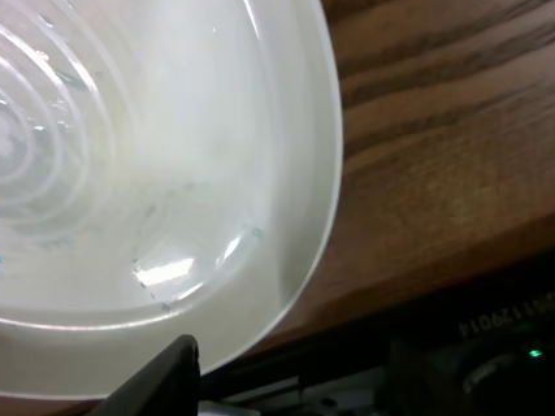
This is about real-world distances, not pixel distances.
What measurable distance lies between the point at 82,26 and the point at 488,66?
10.3 cm

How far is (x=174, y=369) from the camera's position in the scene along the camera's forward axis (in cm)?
7.6

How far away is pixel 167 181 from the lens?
0.414 feet

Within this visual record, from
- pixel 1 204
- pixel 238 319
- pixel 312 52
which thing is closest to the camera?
pixel 312 52

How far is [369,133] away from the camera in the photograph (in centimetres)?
12.4

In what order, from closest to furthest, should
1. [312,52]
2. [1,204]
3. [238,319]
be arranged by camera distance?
[312,52], [1,204], [238,319]

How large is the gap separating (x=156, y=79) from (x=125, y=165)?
29mm

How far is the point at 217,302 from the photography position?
0.505 ft

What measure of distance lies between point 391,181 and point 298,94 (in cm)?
4.7

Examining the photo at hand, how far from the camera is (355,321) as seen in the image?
0.613 ft

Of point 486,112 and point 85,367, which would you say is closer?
point 486,112

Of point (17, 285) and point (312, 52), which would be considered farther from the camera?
point (17, 285)

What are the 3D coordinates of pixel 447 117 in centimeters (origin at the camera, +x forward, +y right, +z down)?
(12.1, 5.0, -2.6)

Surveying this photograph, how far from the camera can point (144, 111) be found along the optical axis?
0.369 feet

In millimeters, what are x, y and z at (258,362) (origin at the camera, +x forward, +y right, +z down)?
(203, -9, 73)

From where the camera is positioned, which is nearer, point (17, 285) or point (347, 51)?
point (347, 51)

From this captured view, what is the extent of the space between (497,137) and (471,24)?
3.8 centimetres

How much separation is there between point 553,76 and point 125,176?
0.409ft

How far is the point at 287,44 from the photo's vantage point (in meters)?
0.10

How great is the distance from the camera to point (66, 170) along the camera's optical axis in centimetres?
12.4

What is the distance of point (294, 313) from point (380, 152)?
8.6cm

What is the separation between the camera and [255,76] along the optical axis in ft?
0.35

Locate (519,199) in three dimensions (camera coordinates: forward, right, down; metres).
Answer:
(0.142, 0.083, -0.003)
